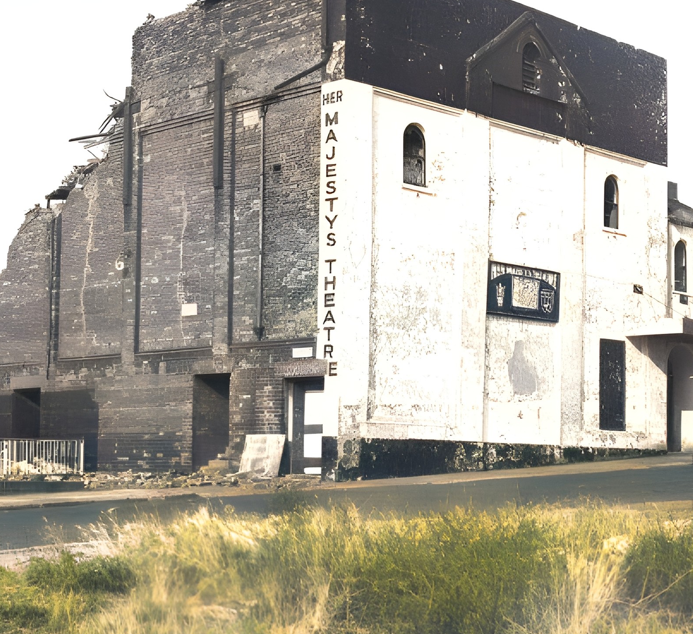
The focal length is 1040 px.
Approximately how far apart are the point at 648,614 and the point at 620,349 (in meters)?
21.3

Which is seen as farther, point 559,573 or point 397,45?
point 397,45

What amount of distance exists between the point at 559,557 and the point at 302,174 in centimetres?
1641

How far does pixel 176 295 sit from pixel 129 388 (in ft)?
9.37

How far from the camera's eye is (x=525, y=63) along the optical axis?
1042 inches

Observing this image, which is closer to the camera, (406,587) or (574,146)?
(406,587)

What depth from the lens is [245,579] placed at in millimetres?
8136

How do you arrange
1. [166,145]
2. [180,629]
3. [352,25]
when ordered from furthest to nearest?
[166,145] > [352,25] > [180,629]

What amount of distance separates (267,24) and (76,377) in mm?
11019

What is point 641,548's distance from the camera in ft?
28.0

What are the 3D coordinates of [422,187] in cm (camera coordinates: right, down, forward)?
(173, -294, 2370)

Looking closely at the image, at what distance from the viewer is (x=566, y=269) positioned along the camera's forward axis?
26.7 m

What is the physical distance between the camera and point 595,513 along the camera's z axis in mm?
10238

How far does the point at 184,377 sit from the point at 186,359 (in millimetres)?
462

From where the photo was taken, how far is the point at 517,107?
26002 millimetres

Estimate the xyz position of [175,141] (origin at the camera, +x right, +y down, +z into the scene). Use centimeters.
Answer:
(-435, -445, 2666)

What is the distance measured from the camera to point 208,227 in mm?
25642

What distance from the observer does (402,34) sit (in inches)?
926

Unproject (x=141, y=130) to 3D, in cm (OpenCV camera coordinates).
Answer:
(-537, -489, 2752)

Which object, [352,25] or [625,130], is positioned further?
[625,130]

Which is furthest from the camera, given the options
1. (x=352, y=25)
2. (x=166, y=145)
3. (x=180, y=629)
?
(x=166, y=145)

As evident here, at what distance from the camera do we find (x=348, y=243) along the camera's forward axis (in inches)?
880

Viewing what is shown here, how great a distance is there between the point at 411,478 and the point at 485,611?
14944mm
